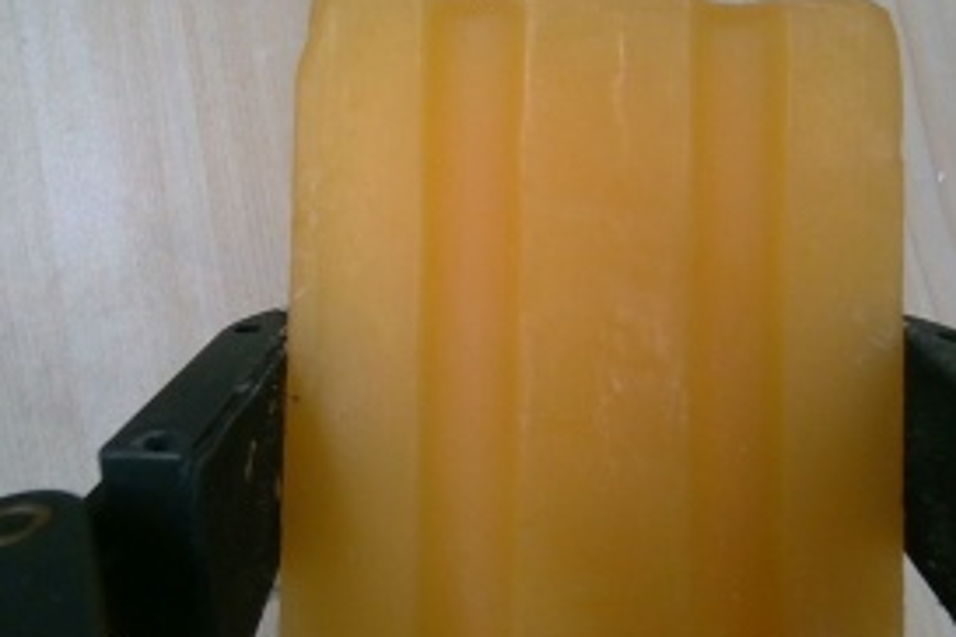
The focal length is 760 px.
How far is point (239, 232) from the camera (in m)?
0.206
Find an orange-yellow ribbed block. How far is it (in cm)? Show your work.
Position in the image: (597, 439)
Opposite edges: (292, 346), (898, 346)
Span in the image = 898 - 292 = 606 px
Physical span ~ 6.6 cm
Depth = focal length * physical span / span in the image = 760 * 6.6 / 606 = 8.3 cm
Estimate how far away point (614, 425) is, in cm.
7.8
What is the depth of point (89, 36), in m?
0.207
